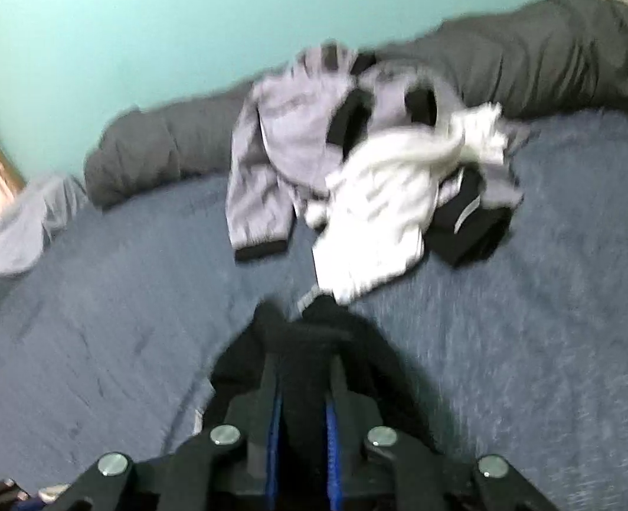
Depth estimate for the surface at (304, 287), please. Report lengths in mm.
It's about 528mm away.

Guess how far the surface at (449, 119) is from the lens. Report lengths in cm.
54.3cm or so.

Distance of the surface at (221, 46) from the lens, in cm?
It's roughly 94.8cm from the lens.

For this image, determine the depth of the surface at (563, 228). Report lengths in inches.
Looks like 16.8in.

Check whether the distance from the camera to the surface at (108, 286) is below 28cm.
No

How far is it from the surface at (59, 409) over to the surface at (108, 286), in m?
It's about 0.309m.

